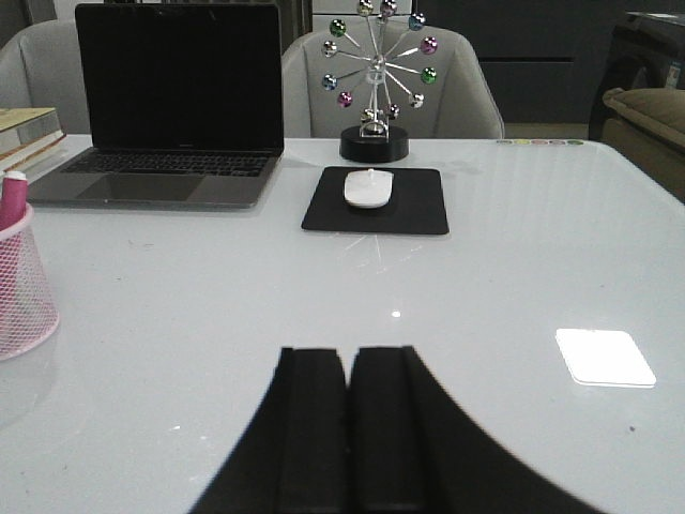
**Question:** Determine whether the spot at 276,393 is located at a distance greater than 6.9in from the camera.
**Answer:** No

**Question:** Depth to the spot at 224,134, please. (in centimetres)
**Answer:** 81.0cm

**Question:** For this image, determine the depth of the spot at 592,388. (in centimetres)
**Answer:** 36.6cm

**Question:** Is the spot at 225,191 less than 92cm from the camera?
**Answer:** Yes

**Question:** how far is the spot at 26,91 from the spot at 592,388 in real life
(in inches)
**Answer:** 48.2in

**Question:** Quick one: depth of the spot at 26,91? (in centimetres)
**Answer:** 114.0cm

